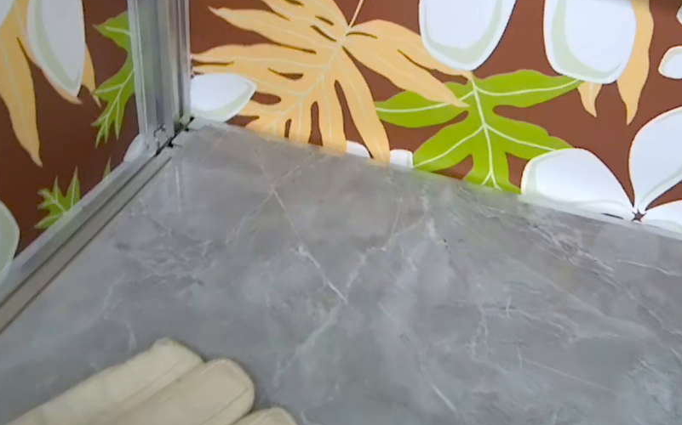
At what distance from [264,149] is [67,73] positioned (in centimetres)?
16.5

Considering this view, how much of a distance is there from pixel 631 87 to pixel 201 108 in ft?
1.37

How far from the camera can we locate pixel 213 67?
57.5 cm

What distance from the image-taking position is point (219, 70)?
0.57m

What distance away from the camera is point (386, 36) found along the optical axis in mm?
506

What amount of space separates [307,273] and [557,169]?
0.868 feet

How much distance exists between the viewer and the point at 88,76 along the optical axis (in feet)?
1.62

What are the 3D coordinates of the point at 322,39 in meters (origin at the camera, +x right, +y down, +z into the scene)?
(-0.015, -0.152, 0.525)

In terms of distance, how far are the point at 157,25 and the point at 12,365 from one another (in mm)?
296

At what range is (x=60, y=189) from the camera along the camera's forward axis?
19.72 inches

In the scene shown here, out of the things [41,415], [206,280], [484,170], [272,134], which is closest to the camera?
[41,415]

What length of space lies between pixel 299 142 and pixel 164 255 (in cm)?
17.6

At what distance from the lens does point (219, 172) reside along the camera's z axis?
0.51 metres

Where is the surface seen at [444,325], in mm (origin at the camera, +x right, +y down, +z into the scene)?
(73, 71, 395)

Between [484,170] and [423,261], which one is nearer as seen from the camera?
[423,261]

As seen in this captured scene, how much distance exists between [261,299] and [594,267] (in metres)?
0.26

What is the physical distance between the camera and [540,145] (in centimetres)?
52.0

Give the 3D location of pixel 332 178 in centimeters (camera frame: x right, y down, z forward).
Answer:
(-0.4, -3.1, 51.4)

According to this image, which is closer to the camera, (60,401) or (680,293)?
(60,401)

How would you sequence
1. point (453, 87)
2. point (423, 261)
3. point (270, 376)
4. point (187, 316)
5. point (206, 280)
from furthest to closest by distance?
point (453, 87), point (423, 261), point (206, 280), point (187, 316), point (270, 376)

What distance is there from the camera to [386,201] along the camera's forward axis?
1.623 feet

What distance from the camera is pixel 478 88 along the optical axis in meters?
0.51

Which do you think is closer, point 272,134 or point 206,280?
point 206,280
